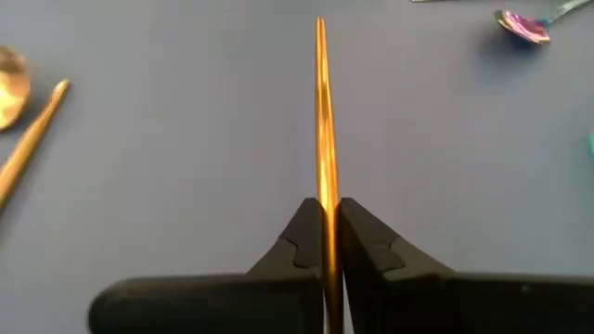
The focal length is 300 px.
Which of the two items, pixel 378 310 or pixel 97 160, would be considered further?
pixel 97 160

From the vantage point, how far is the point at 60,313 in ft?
0.449

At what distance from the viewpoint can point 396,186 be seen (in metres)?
0.169

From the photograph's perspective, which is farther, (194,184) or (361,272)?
(194,184)

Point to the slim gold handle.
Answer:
(321,121)

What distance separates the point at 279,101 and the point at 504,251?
0.150 meters

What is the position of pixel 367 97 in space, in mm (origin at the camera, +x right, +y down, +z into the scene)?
(45, -44, 195)

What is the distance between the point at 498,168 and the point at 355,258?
14.6 cm

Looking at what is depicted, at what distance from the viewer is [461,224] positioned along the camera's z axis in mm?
161

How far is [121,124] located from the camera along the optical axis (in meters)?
0.180

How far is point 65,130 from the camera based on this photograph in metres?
0.177

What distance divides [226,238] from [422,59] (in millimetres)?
176

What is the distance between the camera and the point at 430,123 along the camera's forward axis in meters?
0.188

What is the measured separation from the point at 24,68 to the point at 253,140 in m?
0.156

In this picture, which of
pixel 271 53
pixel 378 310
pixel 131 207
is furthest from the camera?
pixel 271 53

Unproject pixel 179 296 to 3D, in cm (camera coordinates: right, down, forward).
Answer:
(-1.4, 1.5, 3.5)

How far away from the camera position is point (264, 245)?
0.501ft

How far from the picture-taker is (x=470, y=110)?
193mm
